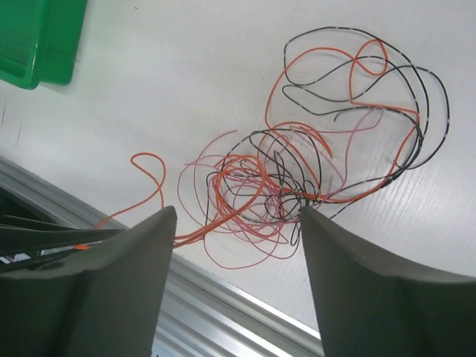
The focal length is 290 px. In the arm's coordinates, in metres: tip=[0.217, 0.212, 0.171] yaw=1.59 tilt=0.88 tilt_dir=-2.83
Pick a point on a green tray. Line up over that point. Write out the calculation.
Green tray: at (40, 30)
Where the gripper would land: (292, 187)
Error right in the picture ≈ -0.269 m
Error up in the picture ≈ 0.174 m
Picture right, in the arm's axes = (cos(yaw), sin(yaw)) = (cos(1.59), sin(1.59)) = (-0.019, 1.000)
Picture up, in the arm's axes = (-sin(yaw), cos(yaw)) = (-1.000, -0.019)
Move = error right × picture right + error up × picture up = -0.269 × (-0.019, 1.000) + 0.174 × (-1.000, -0.019) = (-0.169, -0.272) m
Target = tip + move = (0.217, 0.212) + (-0.169, -0.272) = (0.048, -0.060) m
Length of the move = √((-0.169)² + (-0.272)²) = 0.320 m
Lined up to begin with (within 0.02 m)? 0.320 ≥ 0.02, so no
